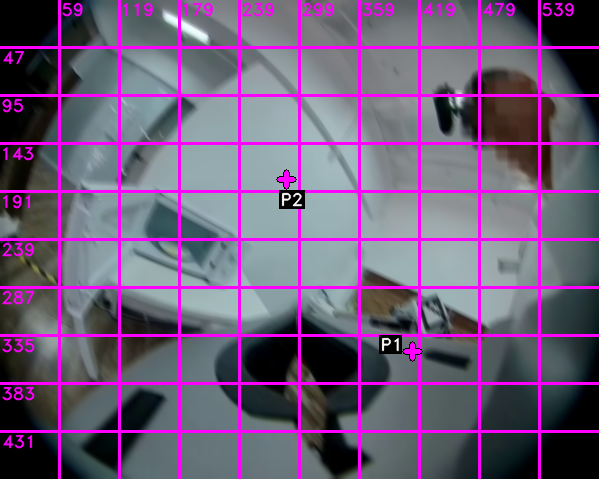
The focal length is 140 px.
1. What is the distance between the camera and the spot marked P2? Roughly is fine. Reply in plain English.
1058 mm.
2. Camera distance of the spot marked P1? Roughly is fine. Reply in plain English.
35 mm, roughly.
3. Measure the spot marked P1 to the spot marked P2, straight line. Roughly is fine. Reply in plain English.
approx 1175 mm
